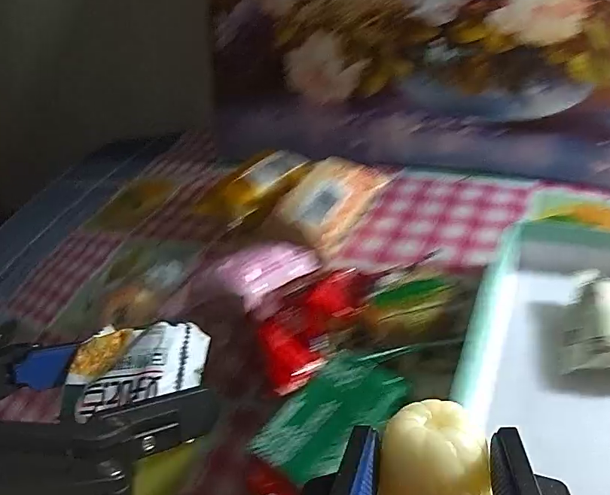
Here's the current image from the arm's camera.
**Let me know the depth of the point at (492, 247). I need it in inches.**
About 11.7 inches.

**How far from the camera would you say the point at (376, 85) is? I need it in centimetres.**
About 40.8 centimetres.

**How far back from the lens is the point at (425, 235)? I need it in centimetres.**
About 32.8 centimetres.

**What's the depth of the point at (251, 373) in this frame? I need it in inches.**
About 10.5 inches.

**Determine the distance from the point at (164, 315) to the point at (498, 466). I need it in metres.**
About 0.212 metres.

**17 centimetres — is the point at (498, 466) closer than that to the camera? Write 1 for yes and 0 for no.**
1

